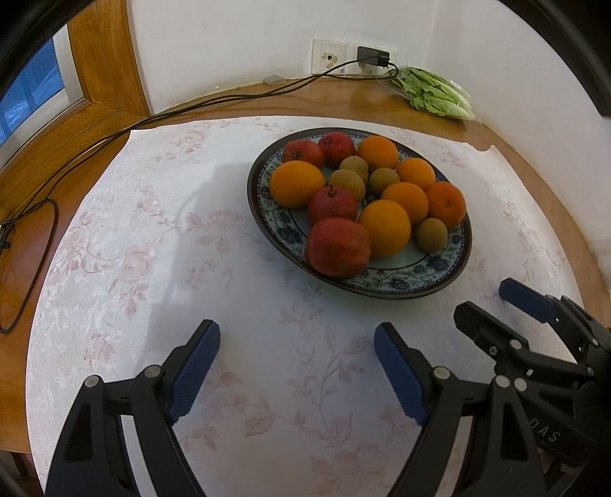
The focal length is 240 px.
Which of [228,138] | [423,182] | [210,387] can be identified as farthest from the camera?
[228,138]

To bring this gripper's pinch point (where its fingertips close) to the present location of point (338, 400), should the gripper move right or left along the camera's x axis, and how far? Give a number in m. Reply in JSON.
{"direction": "right", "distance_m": 0.022}

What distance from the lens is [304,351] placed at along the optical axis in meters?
0.117

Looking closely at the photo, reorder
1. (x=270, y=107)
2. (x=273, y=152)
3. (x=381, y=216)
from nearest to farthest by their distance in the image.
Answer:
1. (x=381, y=216)
2. (x=273, y=152)
3. (x=270, y=107)

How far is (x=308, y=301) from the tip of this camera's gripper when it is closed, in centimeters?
1.4

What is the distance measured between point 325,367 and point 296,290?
0.152 ft

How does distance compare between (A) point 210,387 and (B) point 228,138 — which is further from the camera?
(B) point 228,138

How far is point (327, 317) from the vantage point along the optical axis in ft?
0.415

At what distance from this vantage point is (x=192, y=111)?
288mm

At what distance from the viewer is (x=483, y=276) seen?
0.146 meters

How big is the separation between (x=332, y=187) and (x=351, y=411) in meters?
0.125

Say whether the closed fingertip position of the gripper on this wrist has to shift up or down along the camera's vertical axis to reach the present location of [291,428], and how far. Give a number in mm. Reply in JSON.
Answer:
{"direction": "down", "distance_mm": 48}

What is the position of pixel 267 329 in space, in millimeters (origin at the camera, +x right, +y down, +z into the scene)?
(-15, 37, 122)

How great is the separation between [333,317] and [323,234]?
4.8 cm

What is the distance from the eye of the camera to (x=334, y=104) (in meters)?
0.305

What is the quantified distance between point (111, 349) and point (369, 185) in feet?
0.707

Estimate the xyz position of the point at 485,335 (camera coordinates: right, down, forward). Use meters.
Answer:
(0.099, 0.039, 0.087)

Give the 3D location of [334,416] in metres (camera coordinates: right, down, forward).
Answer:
(0.020, 0.078, 0.099)

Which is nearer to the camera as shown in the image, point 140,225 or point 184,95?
point 140,225

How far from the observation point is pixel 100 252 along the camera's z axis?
0.140 meters

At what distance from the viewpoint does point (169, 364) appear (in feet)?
0.244

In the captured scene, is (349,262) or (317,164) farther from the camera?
(317,164)

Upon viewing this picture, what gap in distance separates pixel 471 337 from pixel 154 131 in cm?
39.9

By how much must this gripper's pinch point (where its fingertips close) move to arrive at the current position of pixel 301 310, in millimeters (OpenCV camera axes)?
(3, -8, -2)

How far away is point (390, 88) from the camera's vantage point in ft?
1.131

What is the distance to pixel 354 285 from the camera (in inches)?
4.64

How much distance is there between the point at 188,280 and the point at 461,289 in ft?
0.613
